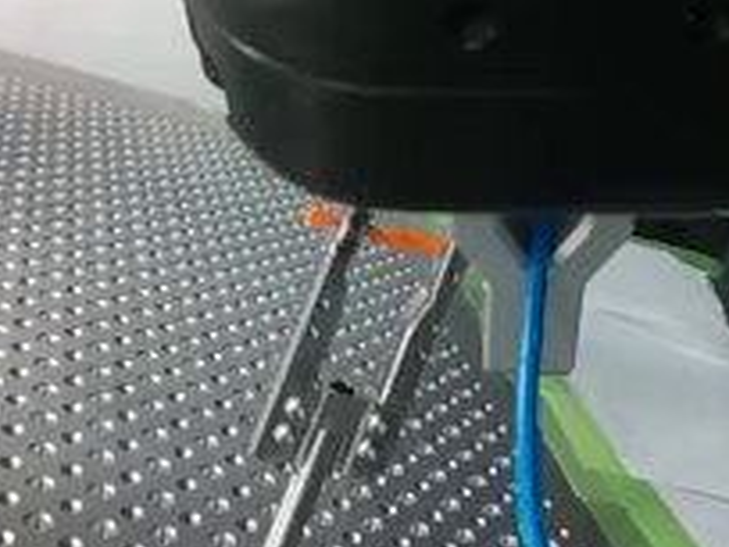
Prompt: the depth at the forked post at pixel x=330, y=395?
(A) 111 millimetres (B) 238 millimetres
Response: (B)

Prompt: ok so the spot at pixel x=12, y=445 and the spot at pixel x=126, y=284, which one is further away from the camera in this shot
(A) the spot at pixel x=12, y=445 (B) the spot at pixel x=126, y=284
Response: (B)

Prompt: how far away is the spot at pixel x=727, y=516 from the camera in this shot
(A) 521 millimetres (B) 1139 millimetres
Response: (A)

